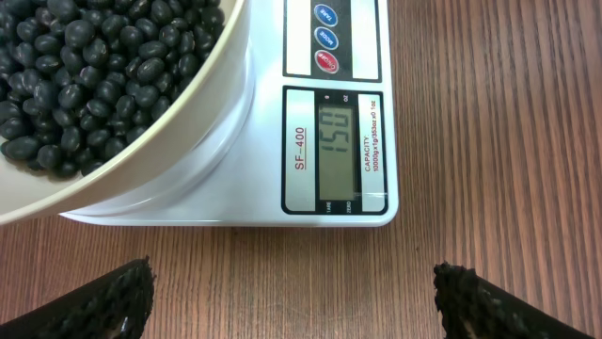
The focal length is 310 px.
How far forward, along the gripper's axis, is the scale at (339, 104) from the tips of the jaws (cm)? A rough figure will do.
9 cm
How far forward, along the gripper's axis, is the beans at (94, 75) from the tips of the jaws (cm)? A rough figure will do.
6 cm
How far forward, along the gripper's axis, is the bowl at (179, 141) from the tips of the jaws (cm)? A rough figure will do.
1 cm
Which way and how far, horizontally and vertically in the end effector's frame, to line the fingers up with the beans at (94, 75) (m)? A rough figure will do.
left 0.08 m and up 0.05 m
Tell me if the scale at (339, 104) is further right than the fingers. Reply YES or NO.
YES
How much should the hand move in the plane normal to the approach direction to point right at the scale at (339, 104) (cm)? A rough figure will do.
right 2 cm and up 3 cm
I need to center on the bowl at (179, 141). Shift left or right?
left
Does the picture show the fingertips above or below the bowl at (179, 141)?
below
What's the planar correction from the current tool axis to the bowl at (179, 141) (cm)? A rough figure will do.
left 3 cm and up 4 cm
